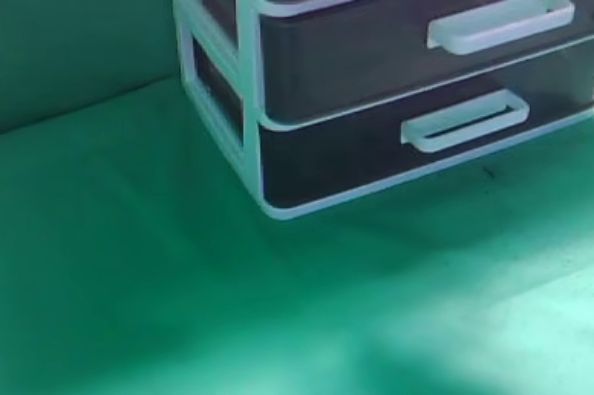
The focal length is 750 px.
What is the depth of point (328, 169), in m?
0.614
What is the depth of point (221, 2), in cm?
59.8
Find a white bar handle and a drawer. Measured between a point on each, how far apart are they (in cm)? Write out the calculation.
White bar handle: pixel (481, 117), depth ≈ 62.1 cm
Drawer: pixel (342, 155), depth ≈ 60.8 cm
Difference across the image ≈ 12.0 cm
Depth difference = 62.1 − 60.8 = 1.3 cm
Total distance = √(difference across the image² + depth difference²) = √(12.0² + 1.3²) = 12.1 cm
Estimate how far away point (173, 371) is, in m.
0.535
